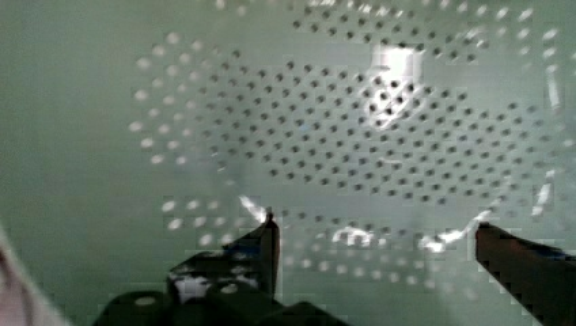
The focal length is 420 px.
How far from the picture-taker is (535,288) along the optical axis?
0.433ft

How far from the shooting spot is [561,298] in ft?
0.389

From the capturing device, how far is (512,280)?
0.477 ft

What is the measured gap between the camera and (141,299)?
0.096m

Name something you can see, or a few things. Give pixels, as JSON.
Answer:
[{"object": "strainer", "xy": [353, 128]}]

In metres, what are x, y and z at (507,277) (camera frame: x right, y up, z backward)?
(0.075, -0.042, -0.147)

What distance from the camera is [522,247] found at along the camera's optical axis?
0.140 m

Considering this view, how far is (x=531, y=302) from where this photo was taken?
0.134 meters

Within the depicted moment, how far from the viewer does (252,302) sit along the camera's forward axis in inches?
3.81

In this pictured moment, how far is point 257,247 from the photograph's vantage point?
0.421ft
